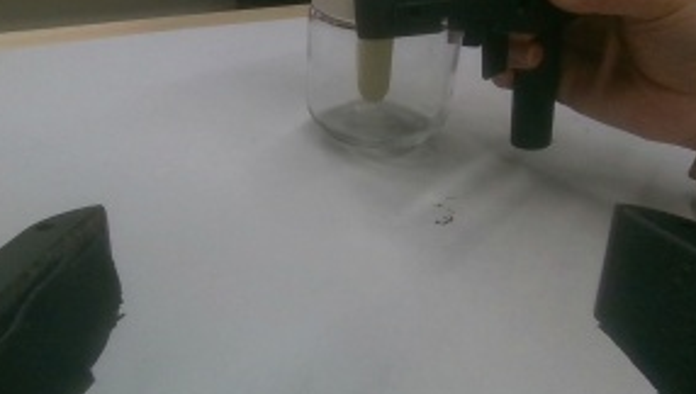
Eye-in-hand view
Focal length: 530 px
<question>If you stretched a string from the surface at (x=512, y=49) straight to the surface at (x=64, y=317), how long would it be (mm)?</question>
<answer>They're about 262 mm apart.</answer>
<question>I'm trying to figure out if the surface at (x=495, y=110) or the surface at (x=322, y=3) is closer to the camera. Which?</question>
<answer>Looks like the surface at (x=322, y=3).</answer>
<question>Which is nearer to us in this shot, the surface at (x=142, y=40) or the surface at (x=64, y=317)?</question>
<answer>The surface at (x=64, y=317).</answer>
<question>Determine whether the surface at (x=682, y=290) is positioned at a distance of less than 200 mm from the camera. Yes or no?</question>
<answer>Yes.</answer>
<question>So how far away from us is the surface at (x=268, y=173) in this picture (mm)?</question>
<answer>278 mm, roughly.</answer>
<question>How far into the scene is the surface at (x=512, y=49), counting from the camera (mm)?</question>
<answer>Around 282 mm.</answer>
